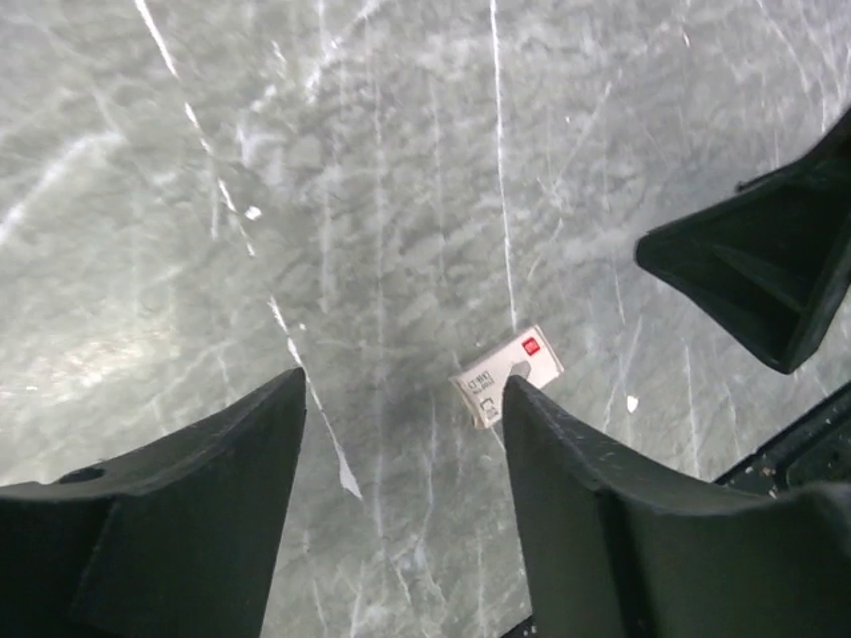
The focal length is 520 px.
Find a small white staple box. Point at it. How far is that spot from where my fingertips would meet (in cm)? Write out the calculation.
Where the fingertips would meet: pixel (403, 384), depth ≈ 14.9 cm
Small white staple box: pixel (527, 355), depth ≈ 28.0 cm
Forward = object depth - fingertip depth = 28.0 - 14.9 = 13.1 cm
Right of the fingertips ≈ 6.1 cm
Down from the fingertips ≈ 0.0 cm
Straight-line distance = sqrt(forward^2 + right^2 + down^2) = sqrt(13.1^2 + 6.1^2 + 0.0^2) = 14.5 cm
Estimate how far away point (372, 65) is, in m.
0.287
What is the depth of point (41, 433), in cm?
21.9
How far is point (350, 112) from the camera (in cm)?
27.9
